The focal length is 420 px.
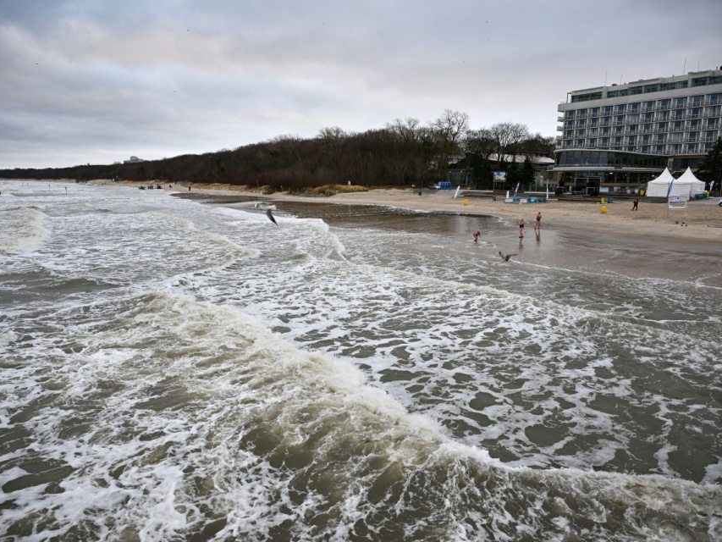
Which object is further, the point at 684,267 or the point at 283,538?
the point at 684,267

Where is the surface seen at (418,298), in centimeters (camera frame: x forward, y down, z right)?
(1045, 67, 140)

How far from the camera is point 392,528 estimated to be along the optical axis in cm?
357

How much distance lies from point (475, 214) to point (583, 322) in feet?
93.3

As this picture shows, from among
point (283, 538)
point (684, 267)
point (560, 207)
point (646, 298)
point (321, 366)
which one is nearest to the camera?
point (283, 538)

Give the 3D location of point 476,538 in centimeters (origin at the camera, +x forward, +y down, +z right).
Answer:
(349, 218, 94)

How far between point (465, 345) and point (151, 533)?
18.1ft

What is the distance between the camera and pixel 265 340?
7.59 metres

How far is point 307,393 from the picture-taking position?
5.69 meters

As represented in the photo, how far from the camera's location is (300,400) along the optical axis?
5492 millimetres

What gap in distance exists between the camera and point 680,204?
38.2 meters

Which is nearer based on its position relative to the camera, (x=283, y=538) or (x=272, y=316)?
(x=283, y=538)

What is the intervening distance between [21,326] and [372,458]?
300 inches

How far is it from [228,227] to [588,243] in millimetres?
19705

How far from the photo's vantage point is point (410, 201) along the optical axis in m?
53.4

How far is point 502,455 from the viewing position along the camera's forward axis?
15.1ft

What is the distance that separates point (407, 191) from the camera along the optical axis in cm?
6491

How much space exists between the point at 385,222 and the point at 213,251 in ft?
51.3

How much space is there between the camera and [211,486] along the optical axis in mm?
3974

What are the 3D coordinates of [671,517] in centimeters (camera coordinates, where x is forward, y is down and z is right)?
(373, 213, 267)

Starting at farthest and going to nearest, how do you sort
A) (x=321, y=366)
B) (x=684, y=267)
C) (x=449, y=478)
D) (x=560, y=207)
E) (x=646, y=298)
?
(x=560, y=207) > (x=684, y=267) > (x=646, y=298) > (x=321, y=366) > (x=449, y=478)

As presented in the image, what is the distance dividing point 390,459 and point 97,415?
11.8 feet

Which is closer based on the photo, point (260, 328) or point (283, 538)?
point (283, 538)
